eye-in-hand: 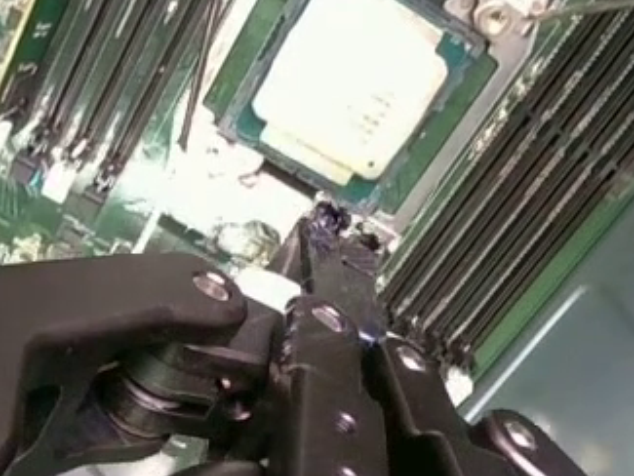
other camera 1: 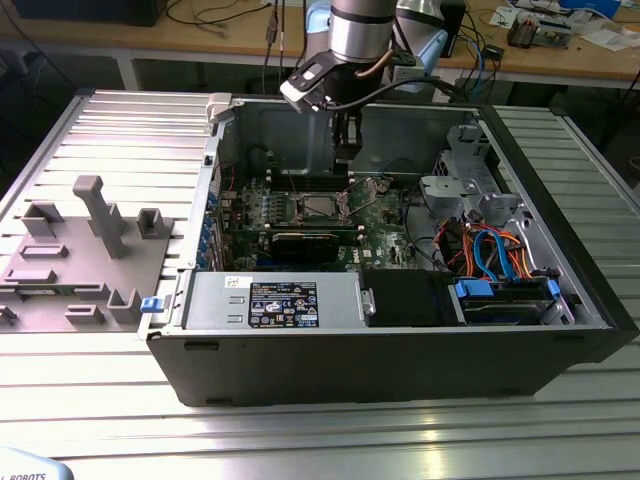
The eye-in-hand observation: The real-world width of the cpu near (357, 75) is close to 1.7 inches.
